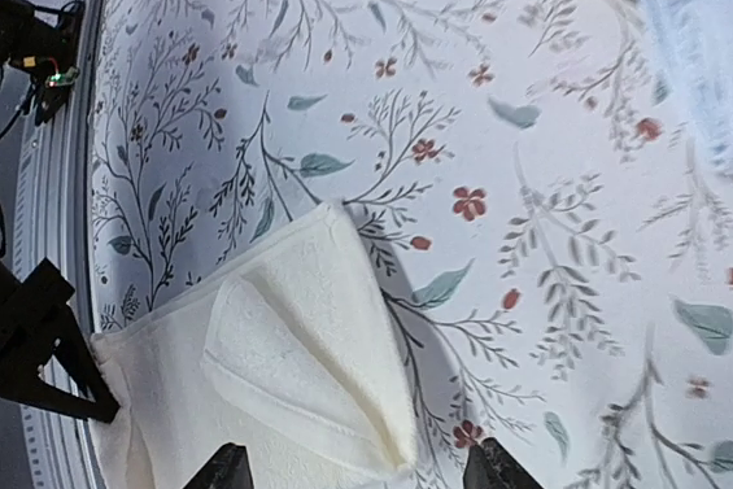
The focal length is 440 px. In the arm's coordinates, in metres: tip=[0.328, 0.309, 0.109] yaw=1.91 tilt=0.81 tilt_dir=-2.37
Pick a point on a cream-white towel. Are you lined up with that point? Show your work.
Cream-white towel: pixel (274, 359)
Going straight down, the gripper lands at: (449, 410)
Offset right in the image: about -0.085 m
Offset up in the image: about 0.025 m
Image right, in the arm's axes = (cos(yaw), sin(yaw)) = (cos(1.91), sin(1.91)) = (-0.333, 0.943)
Image up, in the arm's axes = (-sin(yaw), cos(yaw)) = (-0.943, -0.333)
Move = offset right * image right + offset up * image up = -0.085 * (-0.333, 0.943) + 0.025 * (-0.943, -0.333) = (0.005, -0.088) m
Goal = tip + move = (0.328, 0.309) + (0.005, -0.088) = (0.333, 0.221) m
Length of the move = sqrt(0.005^2 + (-0.088)^2) = 0.088 m
Lined up (within 0.02 m)? 0.088 >= 0.02, so no
